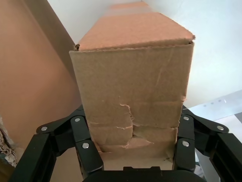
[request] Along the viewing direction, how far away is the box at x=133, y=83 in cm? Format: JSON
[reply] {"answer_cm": 7.7}
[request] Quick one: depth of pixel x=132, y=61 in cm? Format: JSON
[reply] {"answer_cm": 7.1}
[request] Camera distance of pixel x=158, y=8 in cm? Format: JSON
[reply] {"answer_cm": 27.3}
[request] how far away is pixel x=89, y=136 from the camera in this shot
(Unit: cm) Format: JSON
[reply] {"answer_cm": 10.1}
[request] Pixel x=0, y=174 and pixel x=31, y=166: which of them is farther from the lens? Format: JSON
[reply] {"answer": "pixel x=0, y=174"}
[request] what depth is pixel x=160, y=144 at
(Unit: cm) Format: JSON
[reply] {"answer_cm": 9.9}
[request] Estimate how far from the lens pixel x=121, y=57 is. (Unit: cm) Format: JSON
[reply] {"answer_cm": 7.0}
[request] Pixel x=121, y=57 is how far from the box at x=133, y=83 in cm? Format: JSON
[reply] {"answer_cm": 1.4}
